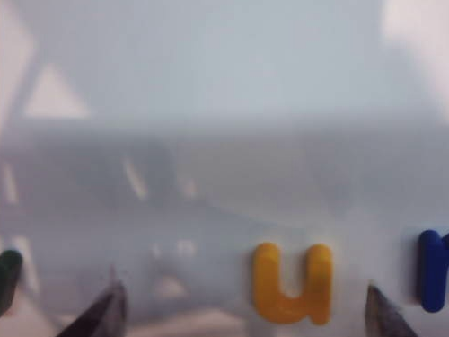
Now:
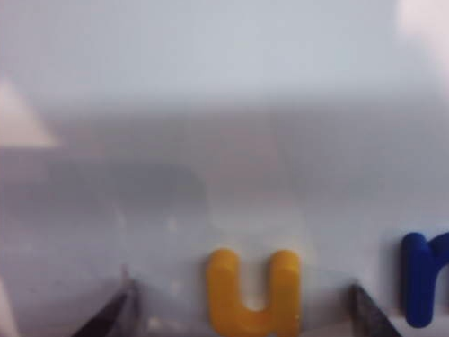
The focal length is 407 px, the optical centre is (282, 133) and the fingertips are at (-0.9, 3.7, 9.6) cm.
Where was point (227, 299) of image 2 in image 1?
[270, 285]
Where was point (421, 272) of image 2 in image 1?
[435, 265]
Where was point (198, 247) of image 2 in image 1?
[247, 242]
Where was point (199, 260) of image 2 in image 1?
[248, 252]
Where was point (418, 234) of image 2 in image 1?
[433, 231]
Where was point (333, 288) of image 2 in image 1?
[359, 277]
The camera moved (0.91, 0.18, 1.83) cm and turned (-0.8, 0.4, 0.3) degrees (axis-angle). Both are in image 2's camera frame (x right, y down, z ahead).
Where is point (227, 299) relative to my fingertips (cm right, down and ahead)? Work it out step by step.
In image 1: (270, 285)
Lens distortion: small
With the camera's turn undone = (270, 285) rotated by (0.8, -0.4, -0.3) degrees = (268, 279)
Shift in x = 268 - 227 = 41 px
Pixels from centre = 268 - 282 = -14 px
Depth = (focal length * move right - pixels from centre * move ahead) / shift = (407 * 0.91 - (-14) * 1.83) / 41 = (370.37 - (-25.62)) / 41 = 395.99 / 41 = 9.7 cm
Right of the camera = (x - centre x) * depth / focal length = (227 - 282) * 9.7 / 407 = -1.3 cm
Down from the camera = (y - centre y) * depth / focal length = (299 - 133) * 9.7 / 407 = 4.0 cm
From the fingertips = (right, down, depth) - fingertips = (-1.3, 4.0, 9.7) - (-0.9, 3.7, 9.6) = (-0.4, 0.3, 0.1) cm
Is that point where the fingertips would close? yes
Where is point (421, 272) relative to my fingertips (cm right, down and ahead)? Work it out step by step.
In image 1: (435, 265)
Lens distortion: small, but there's too little parallax to triangulate reliably
Depth: about 9.2 cm
Right of the camera = (x - centre x) * depth / focal length = (421 - 282) * 9.2 / 407 = 3.1 cm
Down from the camera = (y - centre y) * depth / focal length = (272 - 133) * 9.2 / 407 = 3.1 cm
From the fingertips = (right, down, depth) - fingertips = (3.1, 3.1, 9.2) - (-0.9, 3.7, 9.6) = (4.0, -0.6, -0.4) cm
Is that point where the fingertips would close? maybe
